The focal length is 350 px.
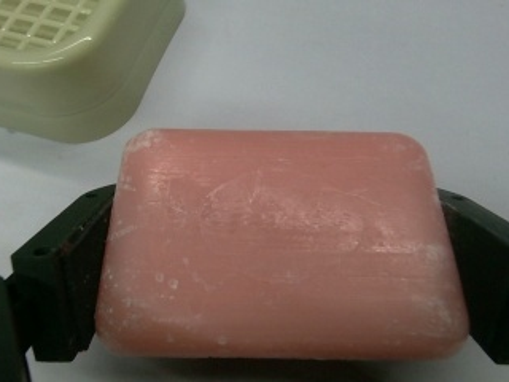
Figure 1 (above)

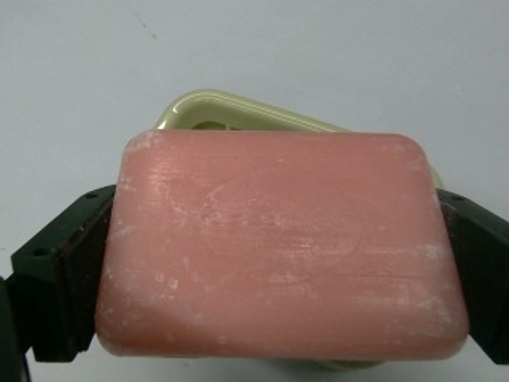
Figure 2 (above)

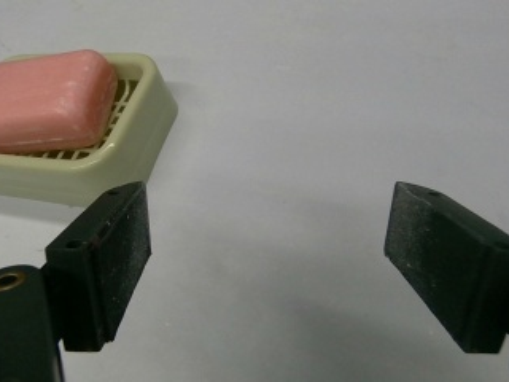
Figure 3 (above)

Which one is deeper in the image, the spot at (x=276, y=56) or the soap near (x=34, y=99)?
The spot at (x=276, y=56).
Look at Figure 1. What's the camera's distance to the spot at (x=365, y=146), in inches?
3.2 inches.
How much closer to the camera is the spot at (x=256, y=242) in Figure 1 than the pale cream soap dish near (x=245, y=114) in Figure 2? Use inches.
3.4 inches.
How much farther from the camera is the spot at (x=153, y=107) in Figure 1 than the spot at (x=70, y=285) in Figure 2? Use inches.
2.3 inches.
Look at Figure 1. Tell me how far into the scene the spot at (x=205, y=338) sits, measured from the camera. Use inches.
2.5 inches.
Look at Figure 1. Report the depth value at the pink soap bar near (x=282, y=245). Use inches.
2.7 inches.
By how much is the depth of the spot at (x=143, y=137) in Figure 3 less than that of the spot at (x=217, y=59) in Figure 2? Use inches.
1.4 inches.
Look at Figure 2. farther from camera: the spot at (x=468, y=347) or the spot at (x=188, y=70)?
The spot at (x=188, y=70).
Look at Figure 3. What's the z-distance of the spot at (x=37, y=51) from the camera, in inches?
10.9 inches.
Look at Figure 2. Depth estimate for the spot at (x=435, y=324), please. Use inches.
2.6 inches.
